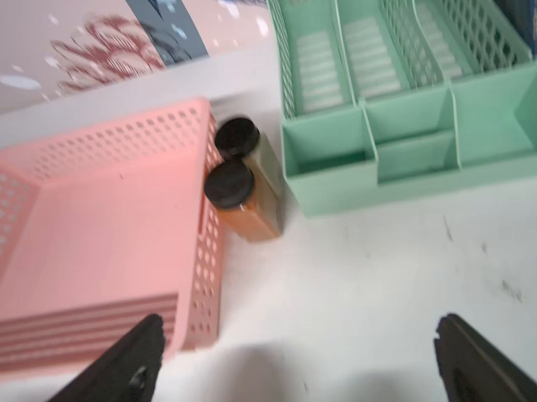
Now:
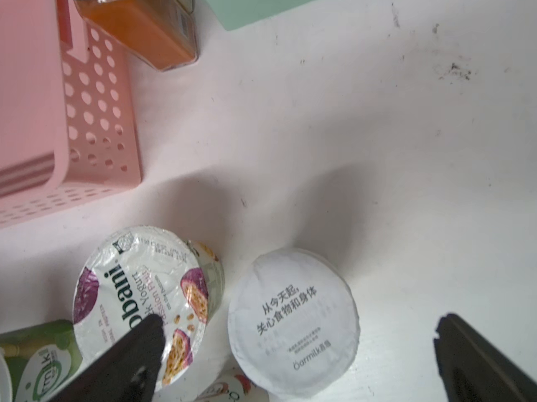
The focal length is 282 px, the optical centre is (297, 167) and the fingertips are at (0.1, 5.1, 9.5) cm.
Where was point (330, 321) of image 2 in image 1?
out of view
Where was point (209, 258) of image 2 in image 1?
out of view
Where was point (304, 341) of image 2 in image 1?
out of view
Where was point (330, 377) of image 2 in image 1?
out of view
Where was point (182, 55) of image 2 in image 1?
[270, 235]
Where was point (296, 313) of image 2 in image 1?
out of view
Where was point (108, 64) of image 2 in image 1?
[214, 236]
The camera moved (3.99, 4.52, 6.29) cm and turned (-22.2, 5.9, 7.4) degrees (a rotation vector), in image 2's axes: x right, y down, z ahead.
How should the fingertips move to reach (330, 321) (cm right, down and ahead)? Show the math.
Match in image 1: out of view, so can't triangulate
Depth by eye ≈ 14.2 cm
Right of the camera ≈ 1.7 cm
Down from the camera ≈ 7.3 cm
From the fingertips = (right, down, depth) - fingertips = (1.7, 7.3, 14.2) - (0.1, 5.1, 9.5) = (1.6, 2.2, 4.7) cm
Is that point where the fingertips would close? no
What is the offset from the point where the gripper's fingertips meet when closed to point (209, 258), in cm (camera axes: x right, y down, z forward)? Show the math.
Match in image 1: out of view, so can't triangulate
Depth by eye ≈ 20.8 cm
Right of the camera ≈ -6.5 cm
Down from the camera ≈ 6.3 cm
From the fingertips = (right, down, depth) - fingertips = (-6.5, 6.3, 20.8) - (0.1, 5.1, 9.5) = (-6.6, 1.2, 11.3) cm
Is that point where the fingertips would close? no
